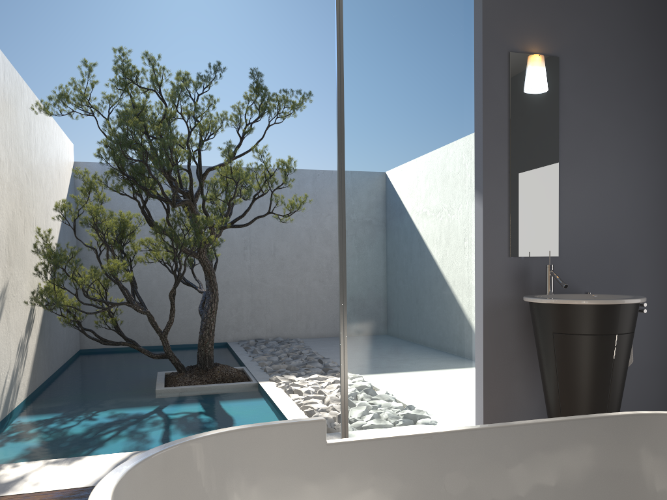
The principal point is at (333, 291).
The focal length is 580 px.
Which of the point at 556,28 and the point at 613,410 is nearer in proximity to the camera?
the point at 613,410

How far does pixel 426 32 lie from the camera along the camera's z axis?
140 inches

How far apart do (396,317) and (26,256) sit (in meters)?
3.82

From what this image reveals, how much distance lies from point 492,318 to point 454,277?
0.35 metres

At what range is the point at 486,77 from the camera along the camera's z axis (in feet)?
11.6

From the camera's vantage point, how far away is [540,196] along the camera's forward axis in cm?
367

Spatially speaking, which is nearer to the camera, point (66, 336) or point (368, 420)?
point (368, 420)

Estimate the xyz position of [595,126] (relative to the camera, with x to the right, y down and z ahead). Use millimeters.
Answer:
(1716, -1081, 3770)

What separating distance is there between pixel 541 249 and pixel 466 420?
3.94 ft

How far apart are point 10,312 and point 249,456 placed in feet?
13.4

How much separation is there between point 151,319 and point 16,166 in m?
1.87

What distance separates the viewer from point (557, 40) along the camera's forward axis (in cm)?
367

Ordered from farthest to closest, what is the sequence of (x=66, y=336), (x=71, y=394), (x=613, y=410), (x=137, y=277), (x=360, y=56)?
1. (x=137, y=277)
2. (x=66, y=336)
3. (x=71, y=394)
4. (x=360, y=56)
5. (x=613, y=410)

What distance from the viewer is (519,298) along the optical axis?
12.0ft

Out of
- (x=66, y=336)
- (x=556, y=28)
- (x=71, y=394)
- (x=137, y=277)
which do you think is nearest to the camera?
(x=556, y=28)

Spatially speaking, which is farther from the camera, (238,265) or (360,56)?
(238,265)

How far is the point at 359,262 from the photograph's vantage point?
11.4 feet

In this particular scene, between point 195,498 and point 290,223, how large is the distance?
7.97 metres

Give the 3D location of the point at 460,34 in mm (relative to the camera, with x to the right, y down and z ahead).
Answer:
(793, -1614, 3608)

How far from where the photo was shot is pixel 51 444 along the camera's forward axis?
404 cm

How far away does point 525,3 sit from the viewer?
3598 millimetres

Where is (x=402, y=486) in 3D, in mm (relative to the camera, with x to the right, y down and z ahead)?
(213, 599, 1769)

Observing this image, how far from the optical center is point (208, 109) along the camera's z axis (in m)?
5.36
